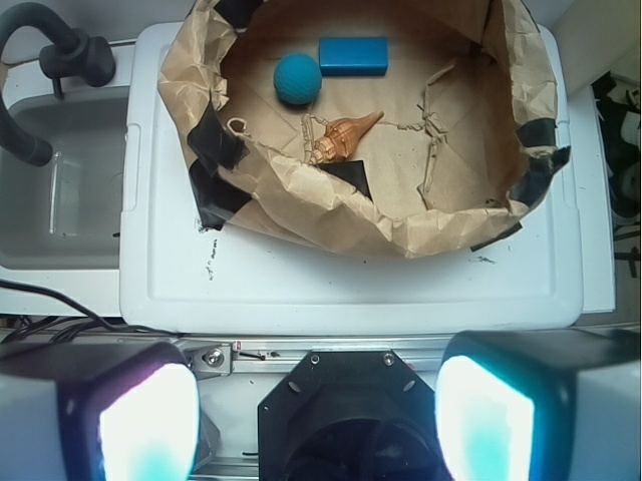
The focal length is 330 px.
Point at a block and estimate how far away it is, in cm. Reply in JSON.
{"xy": [353, 55], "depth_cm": 31.7}
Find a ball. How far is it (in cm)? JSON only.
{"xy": [298, 79], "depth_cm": 29.9}
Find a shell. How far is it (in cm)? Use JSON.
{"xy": [343, 136], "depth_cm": 30.2}
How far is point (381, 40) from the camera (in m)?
0.321
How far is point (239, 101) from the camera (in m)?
0.324
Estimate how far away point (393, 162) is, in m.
0.314
